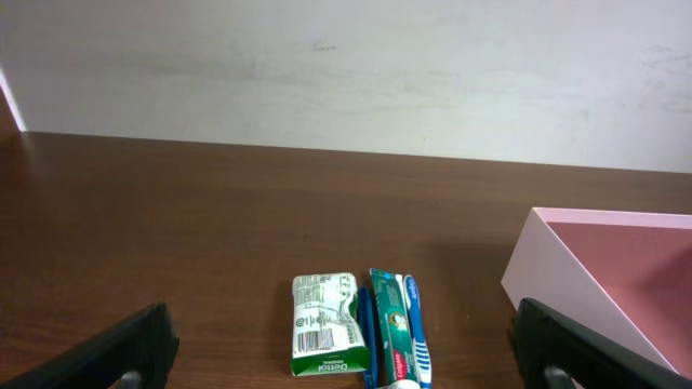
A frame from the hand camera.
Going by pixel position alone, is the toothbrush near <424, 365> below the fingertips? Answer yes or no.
Yes.

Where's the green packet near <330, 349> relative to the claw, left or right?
left

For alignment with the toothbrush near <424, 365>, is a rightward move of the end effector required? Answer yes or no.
Yes.

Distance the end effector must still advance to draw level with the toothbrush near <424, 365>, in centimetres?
10.4

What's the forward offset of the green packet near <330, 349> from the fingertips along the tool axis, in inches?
3.9

